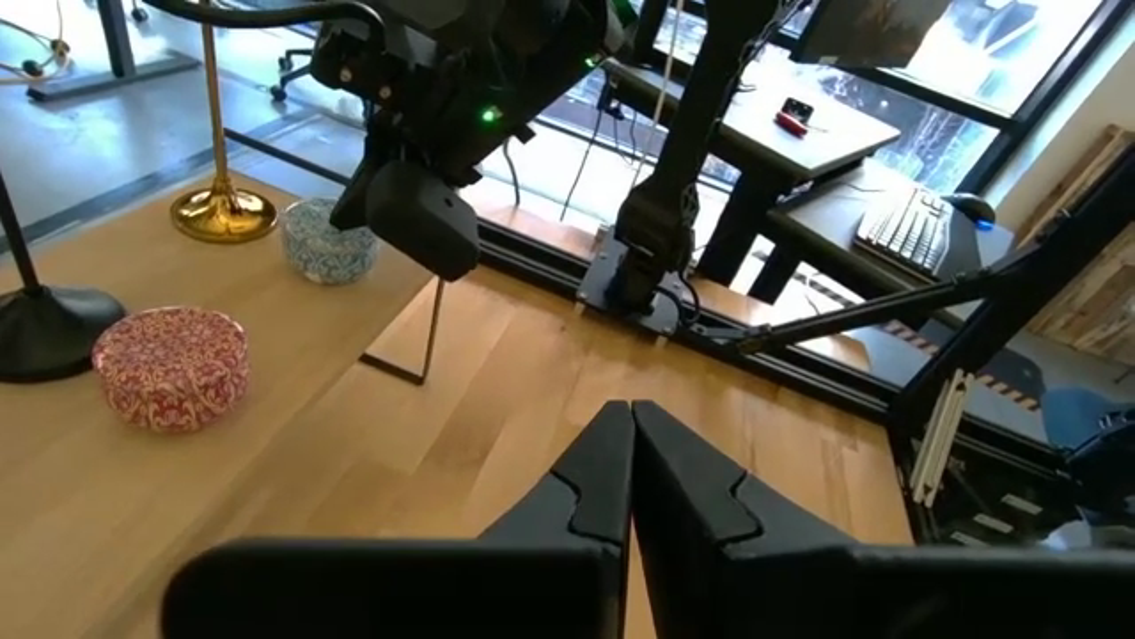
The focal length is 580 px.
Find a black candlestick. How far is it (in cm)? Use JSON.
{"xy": [54, 318], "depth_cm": 28.5}
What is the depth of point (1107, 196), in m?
0.500
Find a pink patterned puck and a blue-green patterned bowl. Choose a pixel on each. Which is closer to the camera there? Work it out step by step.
Pink patterned puck: at (171, 354), depth ≈ 26.6 cm
Blue-green patterned bowl: at (332, 254), depth ≈ 37.7 cm
Comparison: 26.6 < 37.7
Answer: pink patterned puck
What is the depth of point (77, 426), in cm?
26.7
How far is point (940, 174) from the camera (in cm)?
316.2
